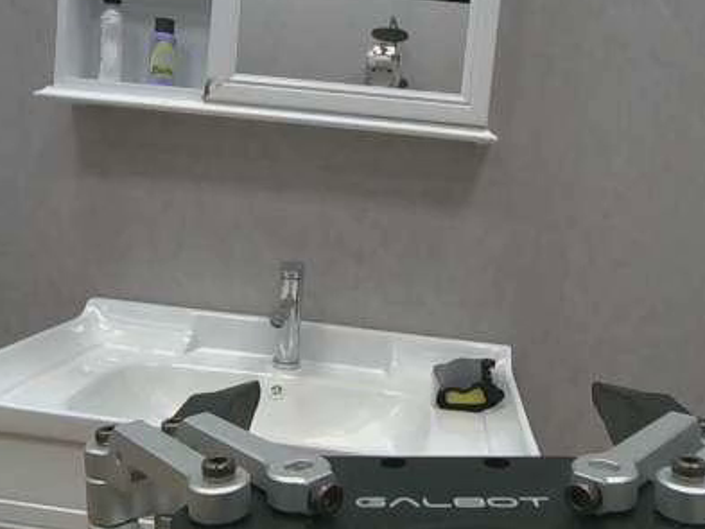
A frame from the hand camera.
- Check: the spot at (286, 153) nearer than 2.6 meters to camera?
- yes
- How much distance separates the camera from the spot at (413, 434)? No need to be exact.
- Close to 1.1 meters.
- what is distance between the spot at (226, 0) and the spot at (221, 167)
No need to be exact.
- Somewhere around 0.3 meters.
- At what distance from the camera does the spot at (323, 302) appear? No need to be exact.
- I'd say 1.3 meters.
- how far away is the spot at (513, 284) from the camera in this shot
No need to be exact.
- The spot at (513, 284) sits about 1.3 meters away.
